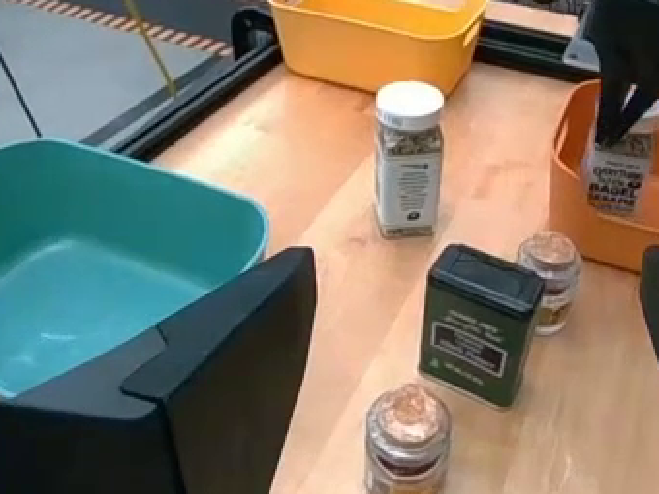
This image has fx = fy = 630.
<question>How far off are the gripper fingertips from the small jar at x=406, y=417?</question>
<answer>Approximately 7.8 inches.</answer>
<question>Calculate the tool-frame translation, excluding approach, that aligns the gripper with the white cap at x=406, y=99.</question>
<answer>Left 0.6 inches, down 1.6 inches.</answer>
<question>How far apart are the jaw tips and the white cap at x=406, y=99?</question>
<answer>Approximately 12.2 inches.</answer>
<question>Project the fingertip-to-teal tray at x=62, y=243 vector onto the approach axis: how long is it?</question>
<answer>Approximately 11.4 inches.</answer>
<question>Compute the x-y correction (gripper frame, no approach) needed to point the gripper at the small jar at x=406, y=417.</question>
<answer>Left 0.6 inches, down 5.7 inches.</answer>
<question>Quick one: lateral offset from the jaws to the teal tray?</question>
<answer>Left 9.9 inches.</answer>
